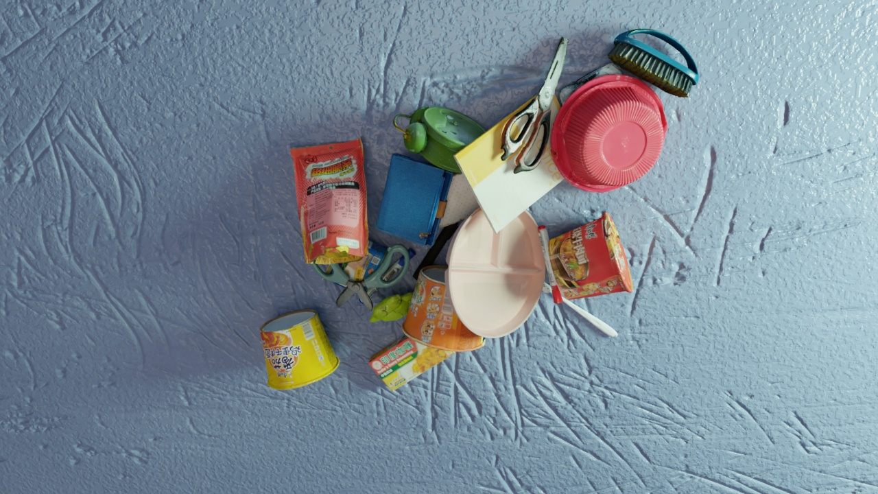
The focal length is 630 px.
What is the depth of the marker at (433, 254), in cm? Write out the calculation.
Edge pixels: (453, 223), (415, 279)
Physical span across the view ≈ 12.1 cm
Apparent span = √((453 - 415)² + (279 - 223)²) = 68 px
Depth = focal length × physical span / apparent span = 630 × 12.1 / 68 = 112.1 cm
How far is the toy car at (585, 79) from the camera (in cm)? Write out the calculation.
Edge pixels: (558, 97), (619, 66)
Physical span across the view ≈ 10.8 cm
Apparent span = √((619 - 558)² + (97 - 66)²) = 68 px
Depth = focal length × physical span / apparent span = 630 × 10.8 / 68 = 100.1 cm
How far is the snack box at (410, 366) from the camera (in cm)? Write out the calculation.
Edge pixels: (389, 389), (451, 351)
Physical span across the view ≈ 14.0 cm
Apparent span = √((451 - 389)² + (389 - 351)²) = 73 px
Depth = focal length × physical span / apparent span = 630 × 14.0 / 73 = 120.8 cm
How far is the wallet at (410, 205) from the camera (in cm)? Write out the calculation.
Edge pixels: (422, 162), (404, 239)
Physical span across the view ≈ 13.0 cm
Apparent span = √((422 - 404)² + (239 - 162)²) = 79 px
Depth = focal length × physical span / apparent span = 630 × 13.0 / 79 = 103.7 cm
